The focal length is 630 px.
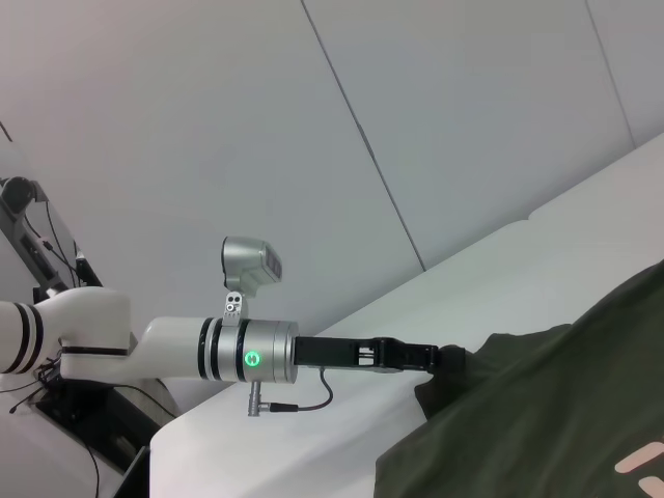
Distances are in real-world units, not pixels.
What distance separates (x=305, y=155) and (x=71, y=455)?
3.413ft

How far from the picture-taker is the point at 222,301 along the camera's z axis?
0.86 m

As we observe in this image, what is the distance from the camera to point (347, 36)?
0.83 m

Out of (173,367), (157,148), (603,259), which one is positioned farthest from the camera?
(157,148)

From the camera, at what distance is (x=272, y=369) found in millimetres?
537

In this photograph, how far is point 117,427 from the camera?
1.52 metres

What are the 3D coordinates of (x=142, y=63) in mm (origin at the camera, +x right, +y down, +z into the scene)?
(-240, -231, 779)

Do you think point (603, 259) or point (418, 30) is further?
point (418, 30)

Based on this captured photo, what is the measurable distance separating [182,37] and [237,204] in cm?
21.8

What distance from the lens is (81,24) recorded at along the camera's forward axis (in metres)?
0.75

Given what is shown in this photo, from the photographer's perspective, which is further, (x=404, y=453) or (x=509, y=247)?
(x=509, y=247)

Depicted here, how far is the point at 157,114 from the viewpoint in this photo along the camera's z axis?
79.5cm

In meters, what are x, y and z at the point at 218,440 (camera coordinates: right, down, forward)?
(-0.137, 0.217, 0.727)

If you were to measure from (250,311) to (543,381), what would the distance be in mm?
461

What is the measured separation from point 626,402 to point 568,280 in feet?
0.78

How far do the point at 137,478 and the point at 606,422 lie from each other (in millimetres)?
576

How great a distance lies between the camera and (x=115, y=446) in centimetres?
151.3

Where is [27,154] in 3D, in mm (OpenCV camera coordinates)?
(-377, -118, 771)

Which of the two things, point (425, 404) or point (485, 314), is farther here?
point (485, 314)

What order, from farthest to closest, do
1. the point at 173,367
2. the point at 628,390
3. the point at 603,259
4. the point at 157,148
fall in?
the point at 157,148 → the point at 603,259 → the point at 173,367 → the point at 628,390

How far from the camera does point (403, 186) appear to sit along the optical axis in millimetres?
892

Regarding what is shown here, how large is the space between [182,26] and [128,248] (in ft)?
0.94

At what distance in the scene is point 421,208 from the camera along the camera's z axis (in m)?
0.91
